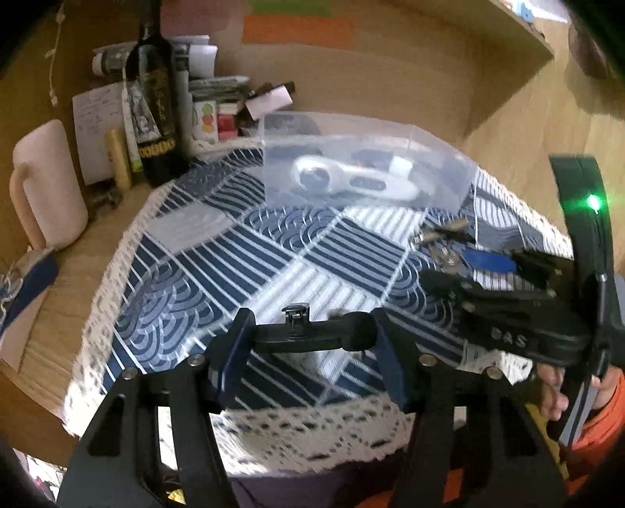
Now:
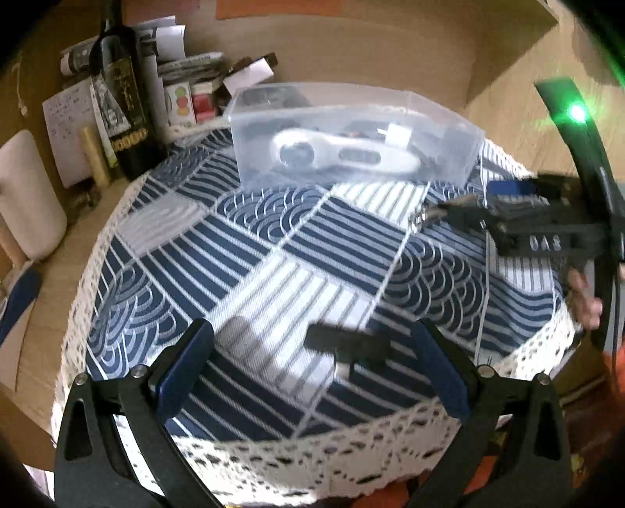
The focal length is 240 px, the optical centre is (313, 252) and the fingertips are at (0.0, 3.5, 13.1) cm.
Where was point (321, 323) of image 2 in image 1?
[338, 317]
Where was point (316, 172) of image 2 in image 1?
[330, 195]
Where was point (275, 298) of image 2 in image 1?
[299, 296]
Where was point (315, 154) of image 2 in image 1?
[330, 179]
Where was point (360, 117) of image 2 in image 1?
[368, 147]
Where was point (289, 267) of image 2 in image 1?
[309, 272]
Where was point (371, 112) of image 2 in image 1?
[378, 143]
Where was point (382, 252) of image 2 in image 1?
[386, 264]
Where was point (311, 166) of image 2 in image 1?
[325, 189]
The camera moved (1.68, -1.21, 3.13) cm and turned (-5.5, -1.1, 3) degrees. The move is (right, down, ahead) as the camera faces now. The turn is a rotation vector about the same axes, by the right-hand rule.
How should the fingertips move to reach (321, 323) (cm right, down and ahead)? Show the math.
Same point in image 1: (338, 317)
Lens distortion: small
Without the rotation = (338, 317) rotated by (5.5, 1.1, -3) degrees = (345, 291)
Shift in y = 291 − 323 = -32 px
Pixels from centre = 291 − 252 = 39 px
Depth = (focal length × move down − pixels from centre × move ahead) / shift = (240 × (-1.21) − 39 × 3.13) / (-32) = (-290.4 − 122.07) / (-32) = -412.47 / (-32) = 12.9 cm
Right of the camera = (x − centre x) × depth / focal length = (321 − 313) × 12.9 / 240 = 0.4 cm
Down from the camera = (y − centre y) × depth / focal length = (323 − 252) × 12.9 / 240 = 3.8 cm
From the fingertips = (right, down, depth) − fingertips = (0.4, 3.8, 12.9) − (0.0, 3.5, 13.1) = (0.4, 0.3, -0.2) cm
Would closing now pinch that exact spot? yes
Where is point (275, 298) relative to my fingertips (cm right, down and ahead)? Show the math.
Same point in image 1: (299, 296)
Lens distortion: small
Without the rotation = (299, 296) rotated by (5.5, 1.1, -3) degrees = (305, 273)
Shift in x = 305 − 275 = 30 px
Pixels from centre = 305 − 313 = -8 px
Depth = (focal length × move right − pixels from centre × move ahead) / shift = (240 × 1.68 − (-8) × 3.13) / 30 = (403.2 − (-25.04)) / 30 = 428.24 / 30 = 14.3 cm
Right of the camera = (x − centre x) × depth / focal length = (275 − 313) × 14.3 / 240 = -2.3 cm
Down from the camera = (y − centre y) × depth / focal length = (298 − 252) × 14.3 / 240 = 2.7 cm
From the fingertips = (right, down, depth) − fingertips = (-2.3, 2.7, 14.3) − (0.0, 3.5, 13.1) = (-2.3, -0.8, 1.2) cm
Would closing now pinch that exact spot? maybe
